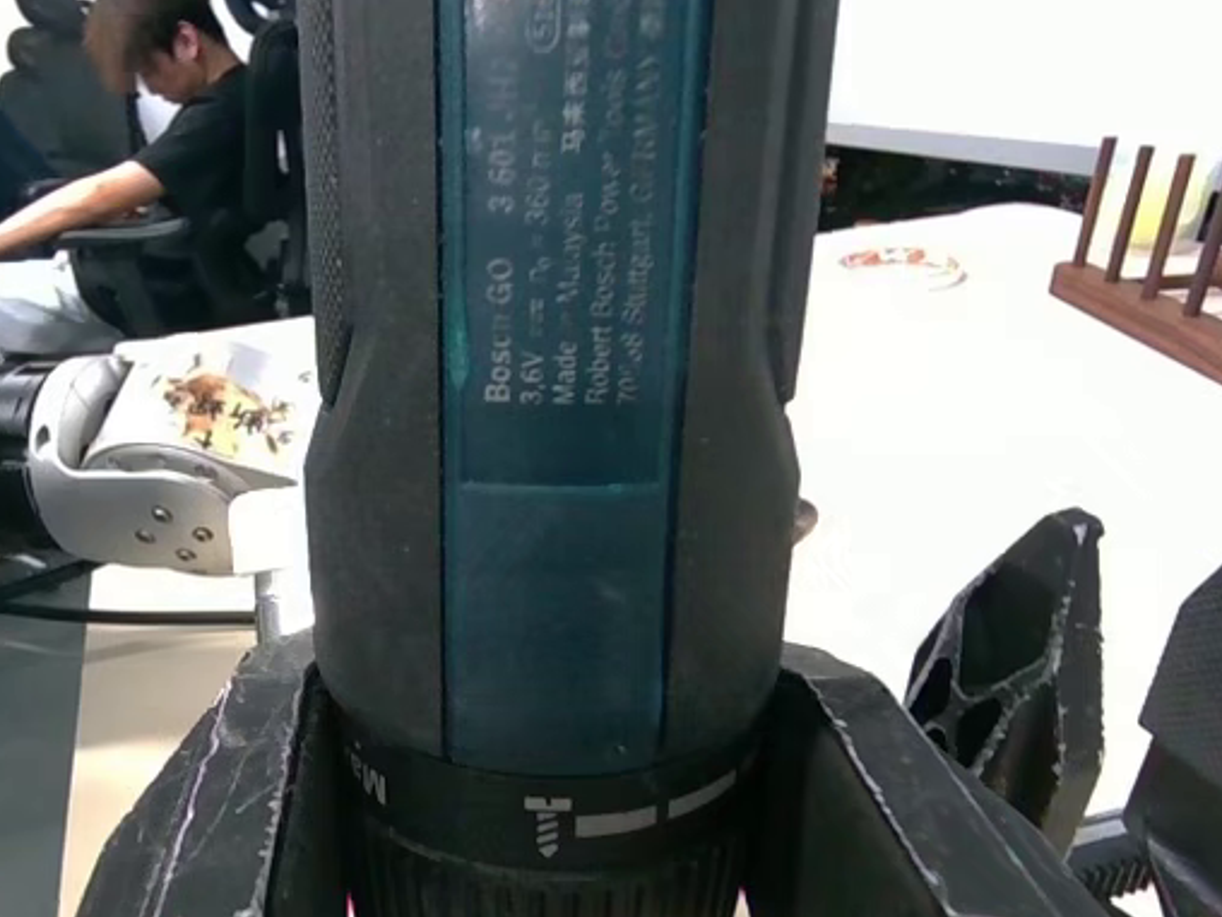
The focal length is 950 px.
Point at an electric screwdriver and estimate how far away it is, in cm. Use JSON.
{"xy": [566, 167], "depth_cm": 5.8}
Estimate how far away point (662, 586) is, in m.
0.064
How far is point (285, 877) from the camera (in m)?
0.060
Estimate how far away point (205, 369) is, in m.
0.242
